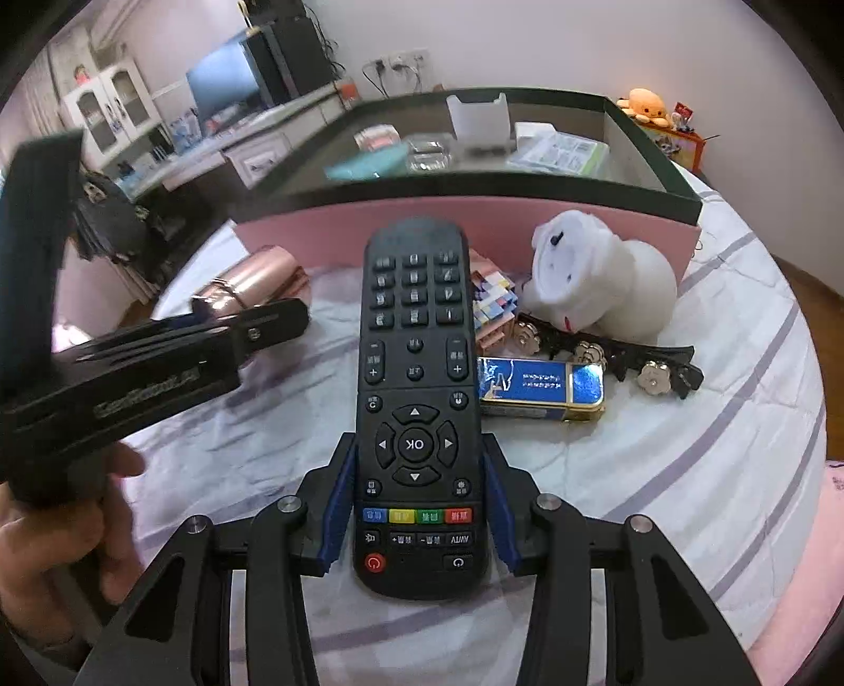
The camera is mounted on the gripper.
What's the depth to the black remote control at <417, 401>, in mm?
Close to 109 millimeters.
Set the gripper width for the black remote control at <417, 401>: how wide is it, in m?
Looks like 0.042 meters.
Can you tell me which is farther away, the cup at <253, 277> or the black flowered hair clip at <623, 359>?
The cup is further away.
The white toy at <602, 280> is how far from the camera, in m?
Close to 0.097 meters.
